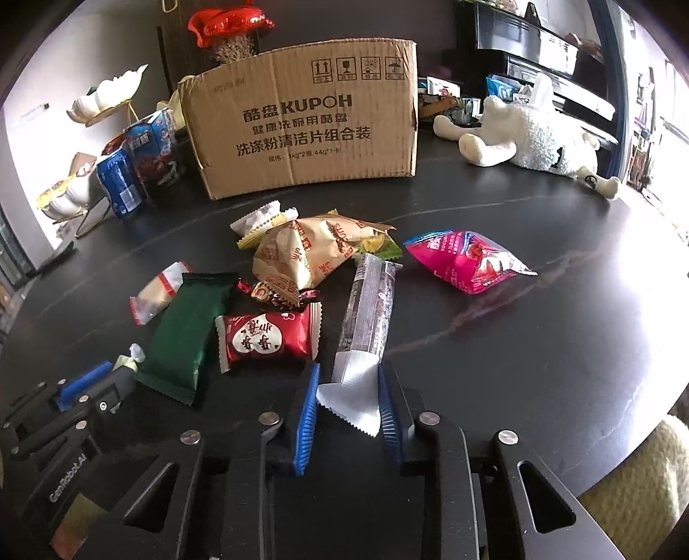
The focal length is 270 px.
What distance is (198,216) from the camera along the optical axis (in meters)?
0.257

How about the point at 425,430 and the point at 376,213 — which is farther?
the point at 376,213

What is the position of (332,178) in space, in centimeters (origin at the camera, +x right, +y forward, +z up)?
(-1.7, 25.9, 12.5)

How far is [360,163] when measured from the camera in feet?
0.811

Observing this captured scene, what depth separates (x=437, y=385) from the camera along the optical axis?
0.404 feet

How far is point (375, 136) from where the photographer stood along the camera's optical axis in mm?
224

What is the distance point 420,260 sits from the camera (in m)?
0.167

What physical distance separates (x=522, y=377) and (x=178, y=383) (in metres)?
0.193

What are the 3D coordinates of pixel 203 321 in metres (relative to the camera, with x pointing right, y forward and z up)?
(-0.091, 0.149, -0.015)

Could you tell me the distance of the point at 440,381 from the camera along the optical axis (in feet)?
0.408

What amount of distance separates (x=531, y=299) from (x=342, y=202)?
7.14 inches

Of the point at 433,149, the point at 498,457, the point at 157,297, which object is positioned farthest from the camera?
the point at 433,149

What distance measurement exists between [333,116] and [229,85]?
0.351ft

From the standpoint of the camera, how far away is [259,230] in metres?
0.181

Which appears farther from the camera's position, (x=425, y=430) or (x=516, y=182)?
(x=516, y=182)

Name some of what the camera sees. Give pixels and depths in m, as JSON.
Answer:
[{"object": "pink pouch", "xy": [465, 260], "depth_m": 0.145}, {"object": "long silver snack packet", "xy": [368, 319], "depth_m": 0.133}, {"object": "red heart-print packet", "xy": [265, 336], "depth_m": 0.128}]

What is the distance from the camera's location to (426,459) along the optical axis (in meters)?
0.064

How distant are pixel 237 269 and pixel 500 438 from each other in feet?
0.635
